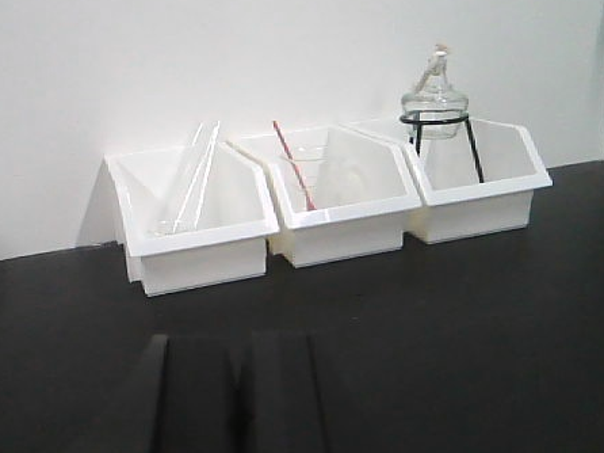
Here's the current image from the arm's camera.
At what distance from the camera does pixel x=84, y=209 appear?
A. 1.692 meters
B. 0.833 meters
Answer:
B.
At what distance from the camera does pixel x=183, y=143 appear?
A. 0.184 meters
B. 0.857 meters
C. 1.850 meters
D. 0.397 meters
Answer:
B.
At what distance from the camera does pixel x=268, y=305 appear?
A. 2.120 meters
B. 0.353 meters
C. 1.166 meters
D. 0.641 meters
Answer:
D.
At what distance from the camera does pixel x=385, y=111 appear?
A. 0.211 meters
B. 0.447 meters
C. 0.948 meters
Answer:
C.
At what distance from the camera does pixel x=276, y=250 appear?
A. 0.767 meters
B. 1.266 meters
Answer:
A.
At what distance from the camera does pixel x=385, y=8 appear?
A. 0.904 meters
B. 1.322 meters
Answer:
A.
